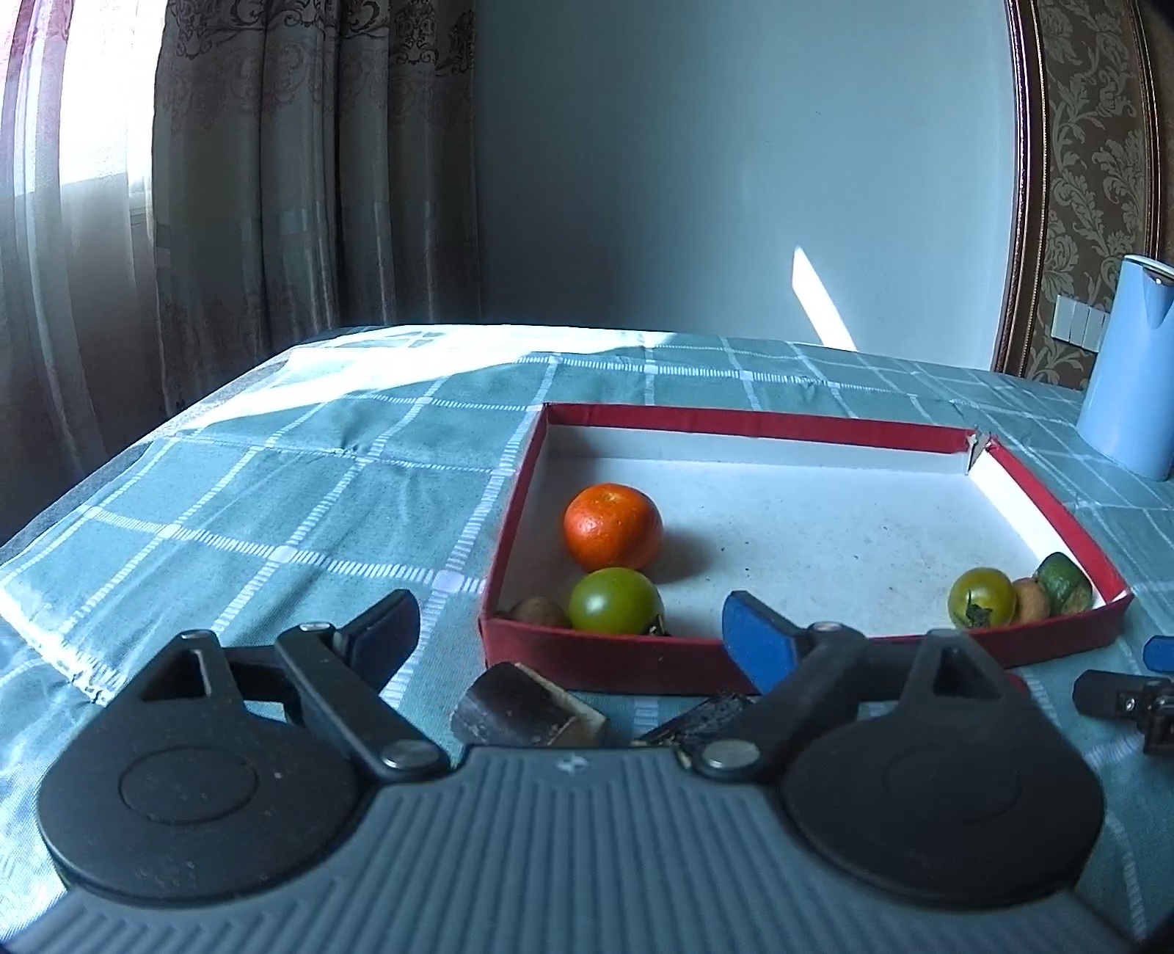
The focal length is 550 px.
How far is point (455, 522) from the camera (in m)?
0.279
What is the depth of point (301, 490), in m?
0.298
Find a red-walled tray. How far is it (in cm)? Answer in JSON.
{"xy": [952, 494], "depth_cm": 30.1}
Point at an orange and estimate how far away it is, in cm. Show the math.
Pixel: (613, 525)
Endpoints: (563, 529), (661, 525)
Span in the image = sqrt((661 - 563)^2 + (529 - 525)^2) = 98 px
Actual span: about 4.2 cm
Depth = focal length * actual span / span in the image = 550 * 4.2 / 98 = 23.6 cm
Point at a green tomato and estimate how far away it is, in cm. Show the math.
Pixel: (613, 601)
Endpoints: (569, 601), (661, 601)
Span in the image = 661 - 569 = 92 px
Actual span: about 3.2 cm
Depth = focal length * actual span / span in the image = 550 * 3.2 / 92 = 19.1 cm
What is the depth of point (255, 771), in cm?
5.0
